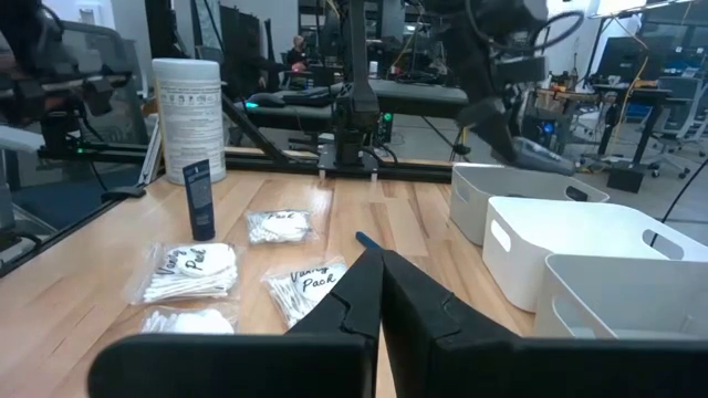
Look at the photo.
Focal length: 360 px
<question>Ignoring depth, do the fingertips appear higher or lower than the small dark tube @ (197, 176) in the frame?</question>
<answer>The fingertips are lower in the frame.</answer>
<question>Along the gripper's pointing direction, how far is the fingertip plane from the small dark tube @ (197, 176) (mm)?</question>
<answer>About 325 mm, forward only.</answer>
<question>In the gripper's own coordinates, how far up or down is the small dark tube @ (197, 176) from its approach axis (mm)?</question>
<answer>It's 69 mm down.</answer>
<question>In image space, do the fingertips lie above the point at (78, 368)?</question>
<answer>Yes.</answer>
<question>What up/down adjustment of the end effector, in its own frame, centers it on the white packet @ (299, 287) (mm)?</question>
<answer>It's 148 mm down.</answer>
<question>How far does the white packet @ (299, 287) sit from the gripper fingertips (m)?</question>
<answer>Distance is 0.260 m.</answer>
